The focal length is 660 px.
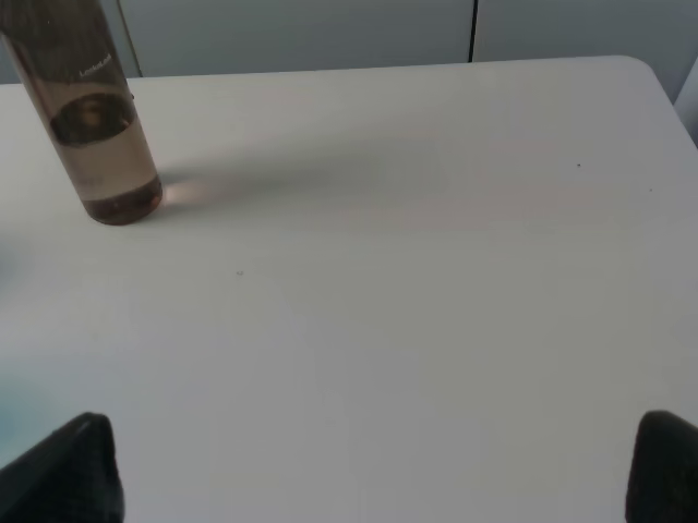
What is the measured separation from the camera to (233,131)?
1.973 ft

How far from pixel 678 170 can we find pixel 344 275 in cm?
29.6

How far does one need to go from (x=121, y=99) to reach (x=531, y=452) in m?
0.356

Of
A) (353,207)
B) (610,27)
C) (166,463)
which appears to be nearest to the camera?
(166,463)

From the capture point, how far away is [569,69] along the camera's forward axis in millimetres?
660

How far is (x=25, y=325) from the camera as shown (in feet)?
1.495

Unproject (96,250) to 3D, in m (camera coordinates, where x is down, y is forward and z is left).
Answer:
(-0.010, 0.501, 0.191)

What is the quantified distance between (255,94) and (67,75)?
0.236 m

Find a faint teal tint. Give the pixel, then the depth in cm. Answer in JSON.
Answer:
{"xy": [16, 404], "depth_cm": 41.4}

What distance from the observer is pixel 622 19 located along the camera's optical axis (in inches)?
30.53

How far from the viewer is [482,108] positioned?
2.029ft

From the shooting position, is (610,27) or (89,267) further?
(610,27)

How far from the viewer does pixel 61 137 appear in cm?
46.4

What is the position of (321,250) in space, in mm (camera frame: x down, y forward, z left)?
(-10, 498, 23)

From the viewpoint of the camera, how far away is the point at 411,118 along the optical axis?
0.612 metres

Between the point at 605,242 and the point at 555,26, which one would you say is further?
the point at 555,26

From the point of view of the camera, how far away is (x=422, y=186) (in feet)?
1.786

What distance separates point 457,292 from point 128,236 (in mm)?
253
